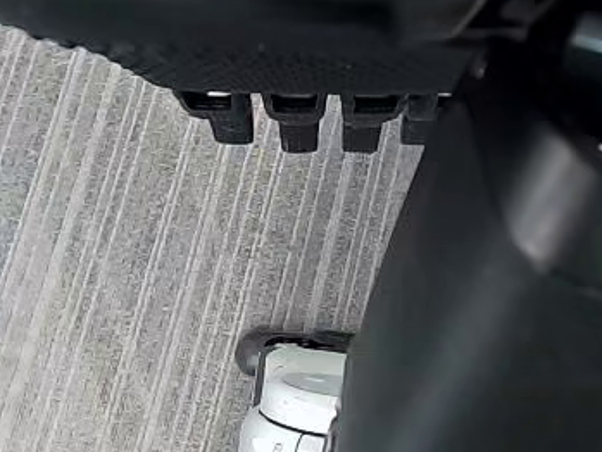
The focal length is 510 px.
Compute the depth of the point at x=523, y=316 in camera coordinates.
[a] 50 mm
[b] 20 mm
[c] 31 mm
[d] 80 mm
[a] 50 mm
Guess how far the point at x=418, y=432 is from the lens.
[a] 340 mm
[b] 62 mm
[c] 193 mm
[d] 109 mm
[b] 62 mm
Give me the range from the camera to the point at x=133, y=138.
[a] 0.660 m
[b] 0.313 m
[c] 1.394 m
[a] 0.660 m
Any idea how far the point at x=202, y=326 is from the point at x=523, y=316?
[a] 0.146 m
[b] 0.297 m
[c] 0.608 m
[c] 0.608 m
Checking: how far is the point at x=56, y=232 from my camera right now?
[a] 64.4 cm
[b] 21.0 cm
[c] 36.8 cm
[a] 64.4 cm
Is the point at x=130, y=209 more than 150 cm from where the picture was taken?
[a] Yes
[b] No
[b] No
